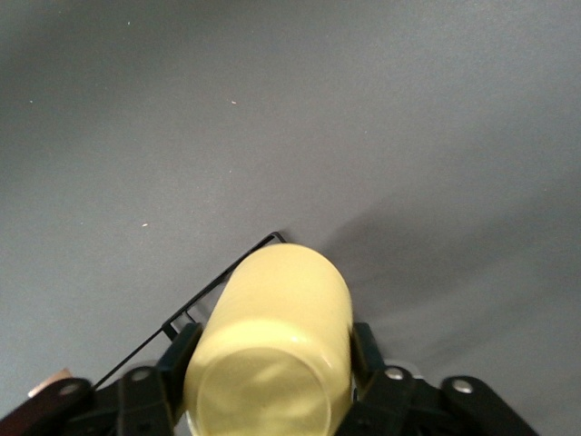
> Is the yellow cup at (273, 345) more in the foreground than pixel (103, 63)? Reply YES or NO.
YES
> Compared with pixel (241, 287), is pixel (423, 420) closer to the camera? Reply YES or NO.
YES
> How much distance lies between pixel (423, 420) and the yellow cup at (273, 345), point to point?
About 49mm
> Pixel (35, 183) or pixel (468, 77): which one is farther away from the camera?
Pixel (35, 183)
